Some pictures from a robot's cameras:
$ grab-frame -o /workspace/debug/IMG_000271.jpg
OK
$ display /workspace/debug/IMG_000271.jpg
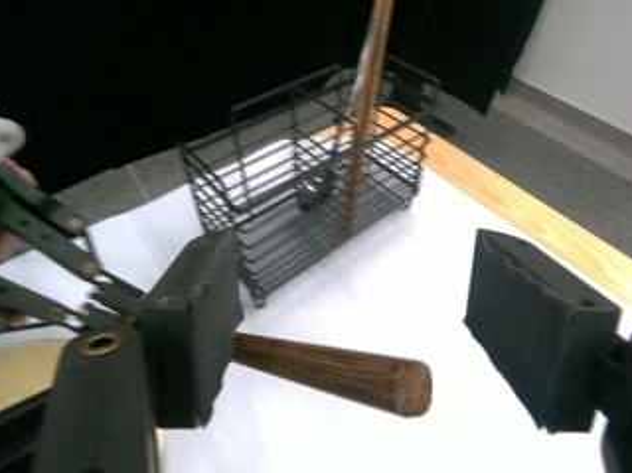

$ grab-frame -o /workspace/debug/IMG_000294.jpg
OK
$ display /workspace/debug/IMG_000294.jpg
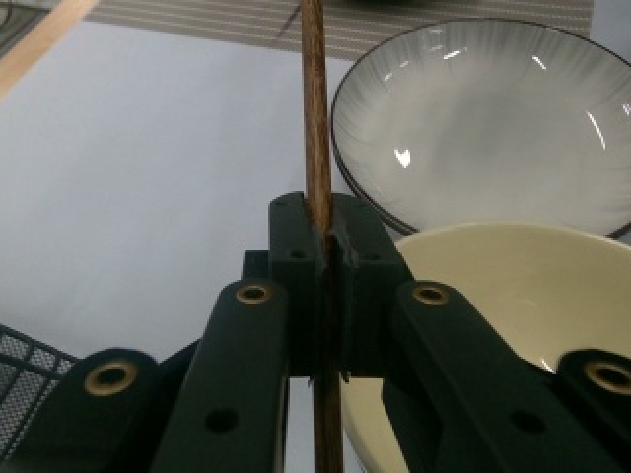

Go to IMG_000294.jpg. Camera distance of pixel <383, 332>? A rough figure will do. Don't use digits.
eight centimetres

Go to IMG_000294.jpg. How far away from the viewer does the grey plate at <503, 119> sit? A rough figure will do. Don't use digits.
twenty-eight centimetres

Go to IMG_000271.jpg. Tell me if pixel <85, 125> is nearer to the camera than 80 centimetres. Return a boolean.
false

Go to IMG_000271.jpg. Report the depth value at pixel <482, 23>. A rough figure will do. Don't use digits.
one hundred twenty-six centimetres

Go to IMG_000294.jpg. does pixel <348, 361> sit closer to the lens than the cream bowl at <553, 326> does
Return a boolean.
true

